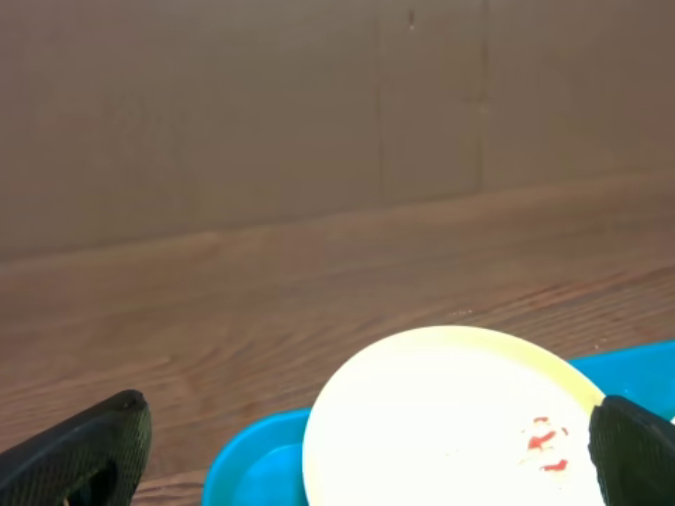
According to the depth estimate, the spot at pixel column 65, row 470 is 7.3 centimeters from the camera.
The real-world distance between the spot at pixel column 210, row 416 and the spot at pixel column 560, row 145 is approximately 59.7 centimeters.
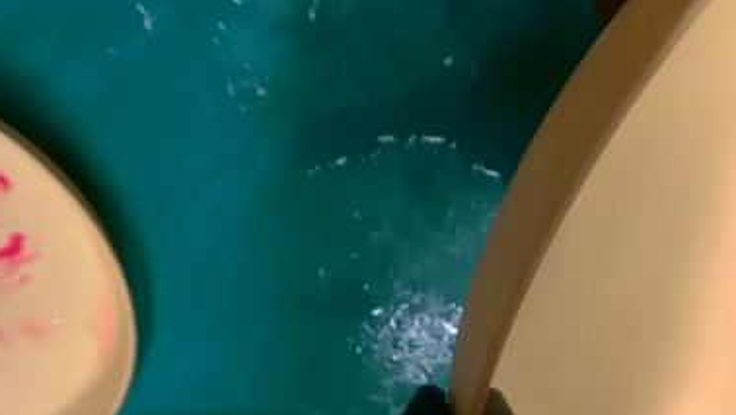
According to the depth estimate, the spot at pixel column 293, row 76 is 22.6 centimeters from the camera.
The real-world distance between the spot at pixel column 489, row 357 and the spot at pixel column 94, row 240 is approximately 19.3 centimeters.
